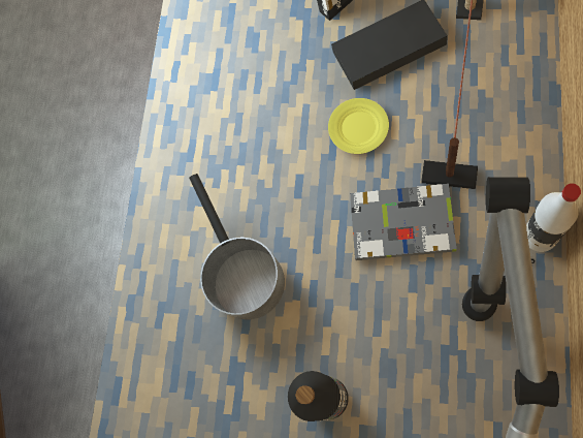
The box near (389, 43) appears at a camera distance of 5.1 ft.
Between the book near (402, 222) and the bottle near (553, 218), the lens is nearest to the bottle.
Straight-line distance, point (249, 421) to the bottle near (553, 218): 2.5 ft.
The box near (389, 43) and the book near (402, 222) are 1.5 ft apart.
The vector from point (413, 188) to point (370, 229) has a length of 0.5 ft.
